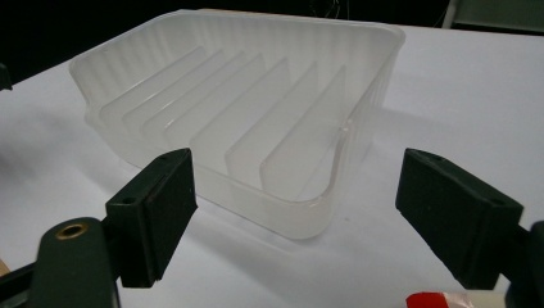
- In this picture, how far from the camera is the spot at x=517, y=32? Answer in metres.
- 1.240m
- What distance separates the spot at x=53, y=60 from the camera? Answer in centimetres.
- 93.4cm
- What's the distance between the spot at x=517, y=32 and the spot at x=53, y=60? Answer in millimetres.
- 1876mm
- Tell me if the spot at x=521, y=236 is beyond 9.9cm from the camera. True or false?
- False
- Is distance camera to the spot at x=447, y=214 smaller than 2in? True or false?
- False
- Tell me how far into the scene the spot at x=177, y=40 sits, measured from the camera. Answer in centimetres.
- 28.8cm
